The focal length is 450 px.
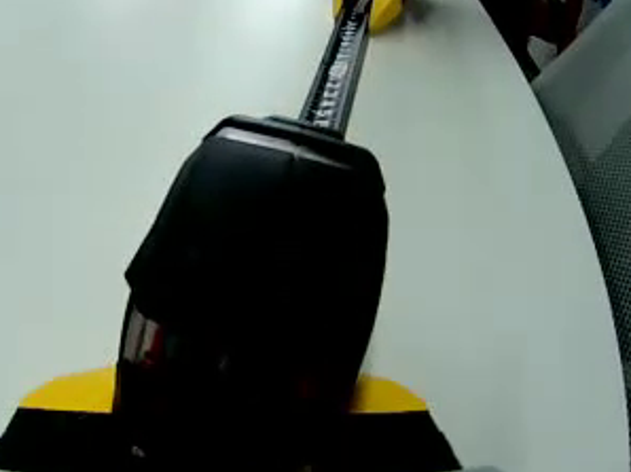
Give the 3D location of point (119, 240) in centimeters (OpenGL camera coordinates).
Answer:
(-7.2, -0.3, -15.4)

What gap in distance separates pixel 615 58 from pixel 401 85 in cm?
19.5

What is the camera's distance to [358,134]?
23.7 cm

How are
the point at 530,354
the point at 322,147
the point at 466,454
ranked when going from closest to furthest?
the point at 322,147
the point at 466,454
the point at 530,354

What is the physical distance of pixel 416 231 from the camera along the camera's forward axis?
0.201 metres

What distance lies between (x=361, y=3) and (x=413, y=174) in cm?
19.3

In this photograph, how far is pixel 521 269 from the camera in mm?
204

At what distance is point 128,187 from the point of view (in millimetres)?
171

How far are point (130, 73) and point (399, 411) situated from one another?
0.721ft

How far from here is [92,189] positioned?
0.165m

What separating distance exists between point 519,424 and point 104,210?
0.183 metres

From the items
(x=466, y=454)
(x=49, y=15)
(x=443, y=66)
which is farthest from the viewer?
(x=443, y=66)

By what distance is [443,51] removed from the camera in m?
0.357

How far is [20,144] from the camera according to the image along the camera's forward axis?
0.167 metres

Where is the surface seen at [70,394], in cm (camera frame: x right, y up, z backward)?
(-5.5, -3.9, -8.8)

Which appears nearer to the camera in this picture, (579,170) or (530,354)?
(530,354)

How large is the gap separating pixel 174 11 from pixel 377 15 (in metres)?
0.160

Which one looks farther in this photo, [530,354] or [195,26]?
[195,26]

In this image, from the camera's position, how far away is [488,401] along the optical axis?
0.504ft

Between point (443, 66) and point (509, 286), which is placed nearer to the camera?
point (509, 286)

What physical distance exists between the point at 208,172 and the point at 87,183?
0.395ft

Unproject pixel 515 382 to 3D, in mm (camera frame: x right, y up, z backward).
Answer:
(82, -61, -162)

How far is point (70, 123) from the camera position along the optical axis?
0.605ft
